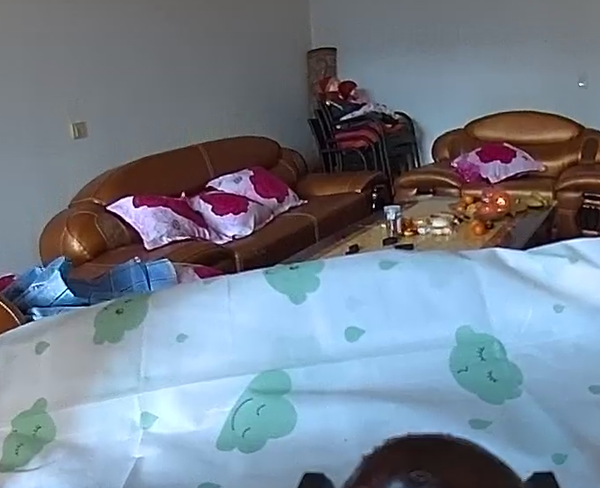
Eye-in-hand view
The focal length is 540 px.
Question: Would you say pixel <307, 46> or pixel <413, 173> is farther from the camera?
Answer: Pixel <307, 46>

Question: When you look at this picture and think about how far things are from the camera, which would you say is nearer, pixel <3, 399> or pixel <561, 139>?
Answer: Pixel <3, 399>

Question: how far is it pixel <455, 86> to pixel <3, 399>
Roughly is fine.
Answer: 14 feet

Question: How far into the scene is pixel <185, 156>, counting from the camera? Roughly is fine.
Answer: 10 feet

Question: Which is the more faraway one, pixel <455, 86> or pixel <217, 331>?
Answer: Pixel <455, 86>

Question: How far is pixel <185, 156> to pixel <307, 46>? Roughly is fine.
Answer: 7 feet

